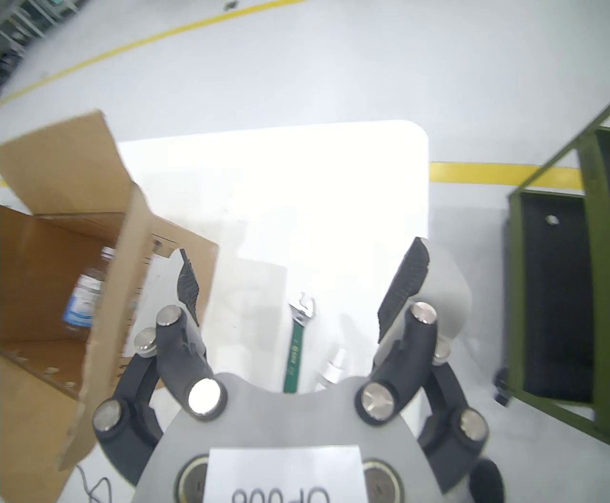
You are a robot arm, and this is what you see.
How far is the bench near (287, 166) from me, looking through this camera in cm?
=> 44.3cm
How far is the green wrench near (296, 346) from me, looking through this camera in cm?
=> 34.2cm
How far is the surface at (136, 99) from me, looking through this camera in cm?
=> 171.0cm
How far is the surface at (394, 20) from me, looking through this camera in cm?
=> 132.1cm
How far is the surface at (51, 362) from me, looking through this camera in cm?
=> 31.6cm
